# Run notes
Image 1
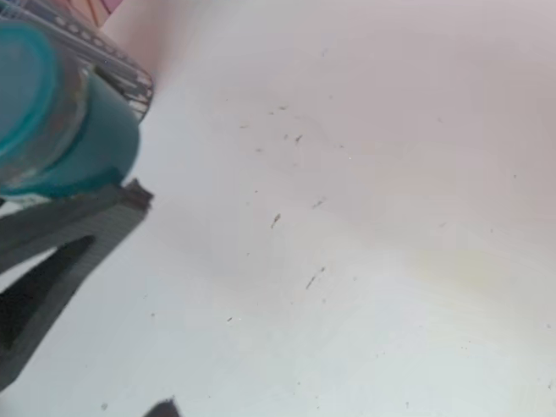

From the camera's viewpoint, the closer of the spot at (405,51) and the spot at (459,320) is the spot at (459,320).
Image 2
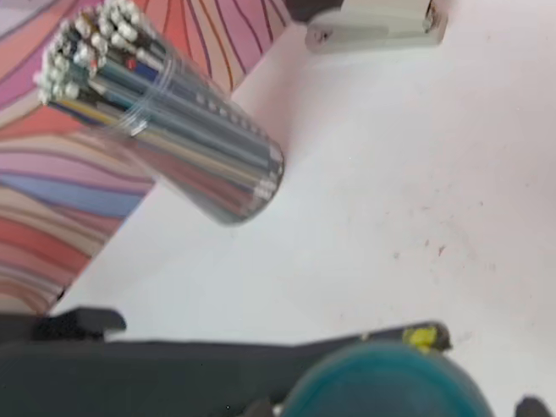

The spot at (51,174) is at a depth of 64.2 cm.
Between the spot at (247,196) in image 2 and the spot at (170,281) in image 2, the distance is 10.0 cm.
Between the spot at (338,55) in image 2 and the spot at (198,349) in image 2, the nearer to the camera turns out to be the spot at (198,349) in image 2.
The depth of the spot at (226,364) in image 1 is 42.3 cm.
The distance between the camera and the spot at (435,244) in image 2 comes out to 39.7 cm.
